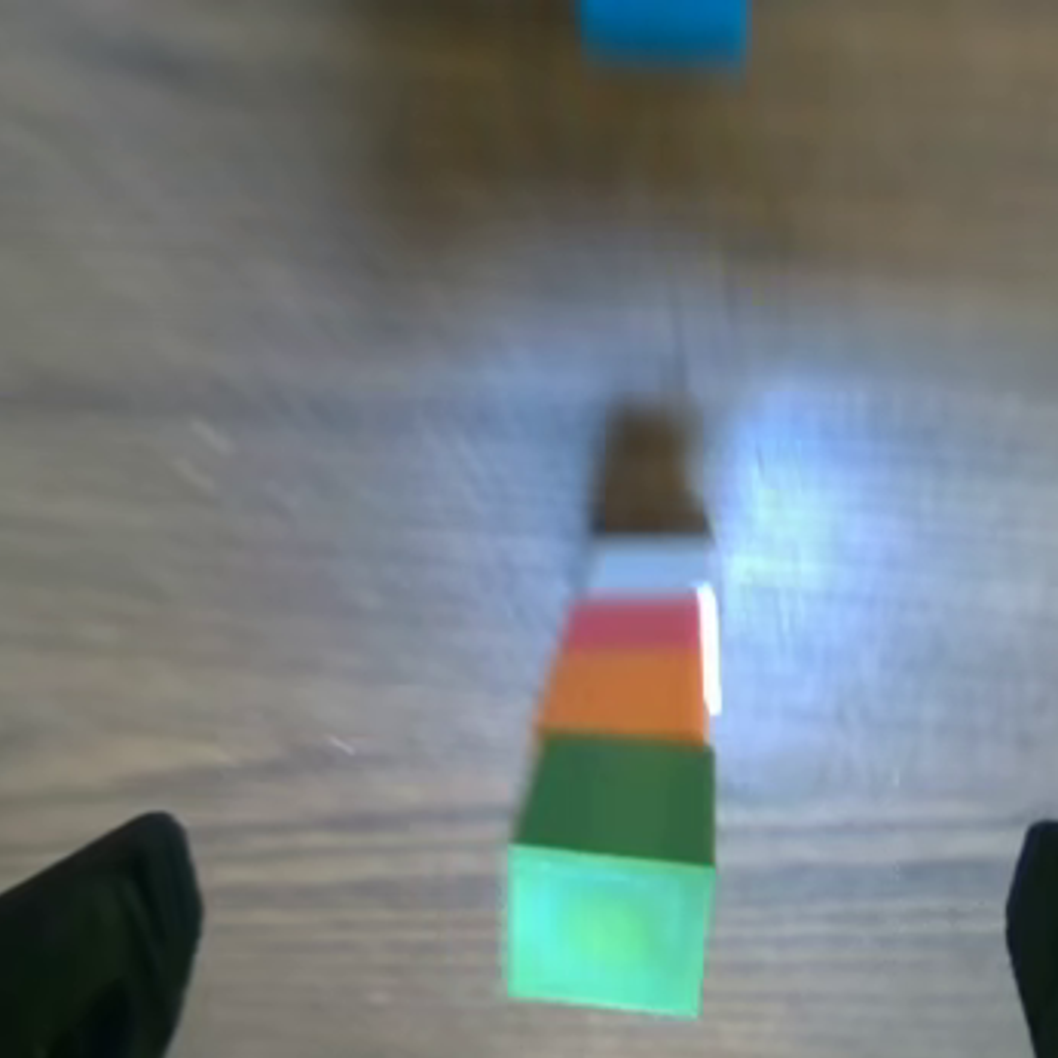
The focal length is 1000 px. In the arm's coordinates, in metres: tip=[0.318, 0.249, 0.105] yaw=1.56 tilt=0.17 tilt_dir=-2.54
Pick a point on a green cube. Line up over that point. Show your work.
Green cube: pixel (613, 921)
Spot straight below the gripper: (666, 504)
Gap right in the image ≈ -0.001 m
Gap up in the image ≈ -0.025 m
Image right, in the arm's axes = (cos(yaw), sin(yaw)) = (cos(1.56), sin(1.56)) = (0.011, 1.000)
Image up, in the arm's axes = (-sin(yaw), cos(yaw)) = (-1.000, 0.011)
Move = gap right × image right + gap up × image up = -0.001 × (0.011, 1.000) + (-0.025) × (-1.000, 0.011) = (0.025, -0.001) m
Target = tip + move = (0.318, 0.249) + (0.025, -0.001) = (0.343, 0.248) m
Length of the move = √(0.025² + (-0.001)²) = 0.025 m
Already lined up (within 0.02 m)? 0.025 ≥ 0.02, so no
